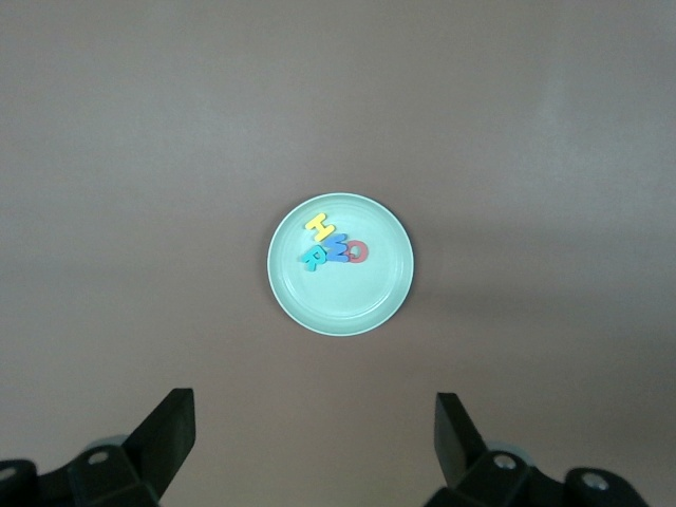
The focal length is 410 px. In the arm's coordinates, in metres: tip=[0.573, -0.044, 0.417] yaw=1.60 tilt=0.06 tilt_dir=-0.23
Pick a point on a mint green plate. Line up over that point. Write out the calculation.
Mint green plate: at (341, 298)
Where the gripper would land: (338, 259)
Offset right in the picture ≈ 0.003 m
Offset up in the picture ≈ -0.056 m
Picture right, in the arm's axes = (cos(yaw), sin(yaw)) = (cos(1.60), sin(1.60)) = (-0.029, 1.000)
Picture up, in the arm's axes = (-sin(yaw), cos(yaw)) = (-1.000, -0.029)
Move = offset right * picture right + offset up * picture up = 0.003 * (-0.029, 1.000) + (-0.056) * (-1.000, -0.029) = (0.056, 0.005) m
Target = tip + move = (0.573, -0.044) + (0.056, 0.005) = (0.629, -0.039) m
Distance to move = sqrt(0.056^2 + 0.005^2) = 0.056 m
Already lined up (within 0.02 m)? 0.056 >= 0.02, so no
